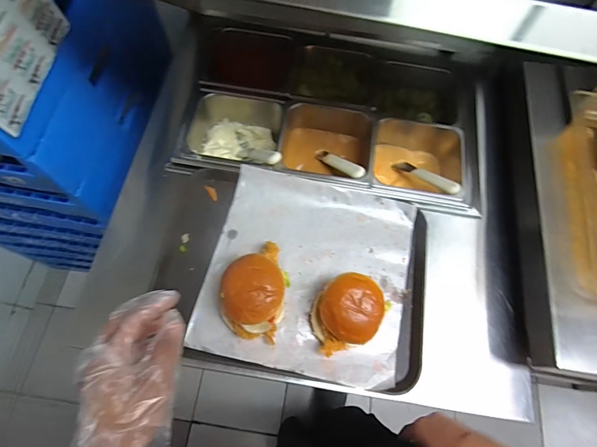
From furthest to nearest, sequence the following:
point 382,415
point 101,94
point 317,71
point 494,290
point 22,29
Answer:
point 382,415 > point 317,71 > point 101,94 > point 494,290 > point 22,29

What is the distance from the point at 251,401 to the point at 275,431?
0.411ft

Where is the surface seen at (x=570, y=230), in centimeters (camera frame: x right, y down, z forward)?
(39.5, 1.0, 50.7)

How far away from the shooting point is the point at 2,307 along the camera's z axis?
118.9cm

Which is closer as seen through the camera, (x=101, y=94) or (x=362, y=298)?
(x=362, y=298)

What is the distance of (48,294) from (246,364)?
117.8 cm

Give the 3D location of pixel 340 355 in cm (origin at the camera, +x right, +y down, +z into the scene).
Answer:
(6.2, 19.2, 51.0)

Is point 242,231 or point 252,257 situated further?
point 242,231

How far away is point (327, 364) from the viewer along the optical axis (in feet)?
1.616

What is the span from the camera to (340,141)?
0.680m

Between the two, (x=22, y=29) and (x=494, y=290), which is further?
(x=494, y=290)

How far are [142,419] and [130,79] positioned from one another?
2.194 ft

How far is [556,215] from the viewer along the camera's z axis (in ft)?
1.698

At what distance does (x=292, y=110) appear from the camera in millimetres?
628

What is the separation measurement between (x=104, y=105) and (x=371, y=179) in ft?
1.691

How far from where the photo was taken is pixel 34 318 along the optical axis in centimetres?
126.6

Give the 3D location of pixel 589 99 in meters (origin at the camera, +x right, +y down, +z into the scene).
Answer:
(0.445, -0.189, 0.534)

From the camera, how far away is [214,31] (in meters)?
0.721

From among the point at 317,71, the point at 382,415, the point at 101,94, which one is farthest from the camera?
the point at 382,415

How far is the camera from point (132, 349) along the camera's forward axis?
297 mm

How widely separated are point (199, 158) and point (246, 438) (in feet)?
3.384

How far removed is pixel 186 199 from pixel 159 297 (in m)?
0.287

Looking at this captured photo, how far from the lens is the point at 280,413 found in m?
1.197
